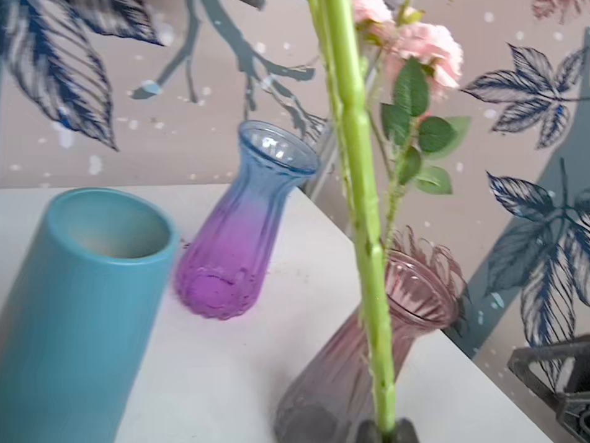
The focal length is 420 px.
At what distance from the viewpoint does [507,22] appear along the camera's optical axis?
2.158 feet

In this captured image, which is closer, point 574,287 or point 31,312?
point 31,312

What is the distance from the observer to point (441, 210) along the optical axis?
0.786m

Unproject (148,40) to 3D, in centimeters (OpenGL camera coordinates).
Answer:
(-19.3, 23.4, -62.2)

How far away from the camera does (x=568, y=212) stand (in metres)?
0.617

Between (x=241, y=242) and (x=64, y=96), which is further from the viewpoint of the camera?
(x=64, y=96)

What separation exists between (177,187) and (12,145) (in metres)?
0.224

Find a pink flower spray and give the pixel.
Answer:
(353,146)

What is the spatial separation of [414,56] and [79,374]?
1.140 feet

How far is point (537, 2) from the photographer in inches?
24.38

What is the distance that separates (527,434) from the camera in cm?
61.4

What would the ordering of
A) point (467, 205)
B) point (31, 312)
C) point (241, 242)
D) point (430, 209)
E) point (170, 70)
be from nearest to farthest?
1. point (31, 312)
2. point (241, 242)
3. point (170, 70)
4. point (467, 205)
5. point (430, 209)

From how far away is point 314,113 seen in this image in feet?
2.959

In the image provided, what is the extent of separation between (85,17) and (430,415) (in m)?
0.653

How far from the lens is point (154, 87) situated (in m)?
0.666

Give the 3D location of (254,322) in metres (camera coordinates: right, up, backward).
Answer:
(-0.047, -0.124, -0.583)

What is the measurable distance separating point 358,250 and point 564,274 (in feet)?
2.344

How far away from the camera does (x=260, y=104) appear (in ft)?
2.633
